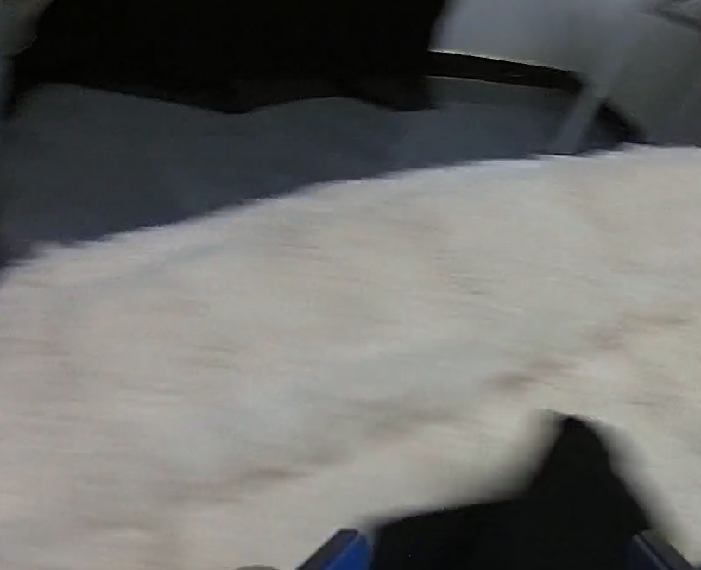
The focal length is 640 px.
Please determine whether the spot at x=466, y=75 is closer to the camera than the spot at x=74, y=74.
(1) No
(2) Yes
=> (1)
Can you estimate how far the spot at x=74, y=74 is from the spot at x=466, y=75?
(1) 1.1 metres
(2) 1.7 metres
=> (1)
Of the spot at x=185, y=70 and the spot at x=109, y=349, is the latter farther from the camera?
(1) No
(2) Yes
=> (1)
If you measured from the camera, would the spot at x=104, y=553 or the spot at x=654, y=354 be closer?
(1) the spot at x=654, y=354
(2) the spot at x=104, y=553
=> (2)
